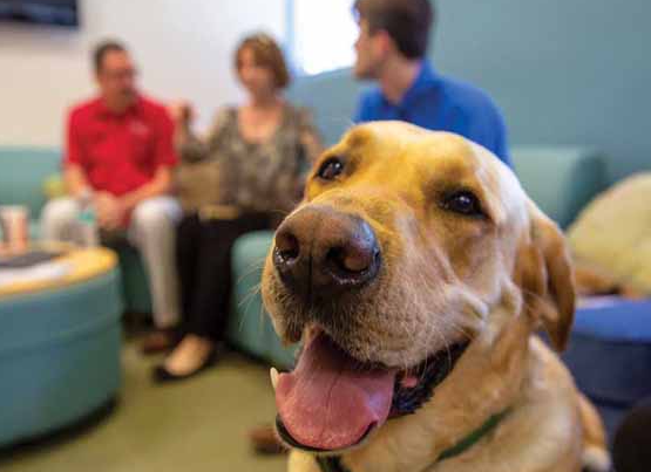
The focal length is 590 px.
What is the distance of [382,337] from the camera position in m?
0.65

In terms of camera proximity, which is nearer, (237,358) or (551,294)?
(551,294)

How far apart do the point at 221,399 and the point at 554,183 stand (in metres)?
1.68

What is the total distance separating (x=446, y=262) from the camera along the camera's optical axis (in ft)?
2.50

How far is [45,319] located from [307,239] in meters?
1.60

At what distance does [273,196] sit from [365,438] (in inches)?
96.5

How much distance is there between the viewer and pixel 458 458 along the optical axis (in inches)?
31.2

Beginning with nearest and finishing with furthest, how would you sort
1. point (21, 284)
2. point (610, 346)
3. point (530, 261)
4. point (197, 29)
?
point (530, 261) < point (610, 346) < point (21, 284) < point (197, 29)

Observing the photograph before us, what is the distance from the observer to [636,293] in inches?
75.8

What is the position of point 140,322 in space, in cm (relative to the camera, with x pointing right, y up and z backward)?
(-110, -52, -349)

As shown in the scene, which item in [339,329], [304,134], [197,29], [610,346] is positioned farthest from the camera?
[197,29]

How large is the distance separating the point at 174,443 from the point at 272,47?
6.49ft

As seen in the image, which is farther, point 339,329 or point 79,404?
point 79,404

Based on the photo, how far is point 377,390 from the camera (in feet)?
2.31

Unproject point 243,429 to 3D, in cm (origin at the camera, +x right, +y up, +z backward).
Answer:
(-30, -71, -213)

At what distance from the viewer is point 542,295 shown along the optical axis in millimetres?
886

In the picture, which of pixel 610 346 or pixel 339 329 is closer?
pixel 339 329

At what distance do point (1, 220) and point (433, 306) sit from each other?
2.63m

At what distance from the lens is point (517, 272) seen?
34.2 inches

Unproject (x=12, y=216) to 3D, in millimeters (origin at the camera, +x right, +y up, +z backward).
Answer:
(-1393, 85, -2648)

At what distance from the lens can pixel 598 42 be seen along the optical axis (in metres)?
2.70

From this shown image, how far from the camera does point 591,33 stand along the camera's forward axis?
272 cm

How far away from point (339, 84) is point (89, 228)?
2.15m
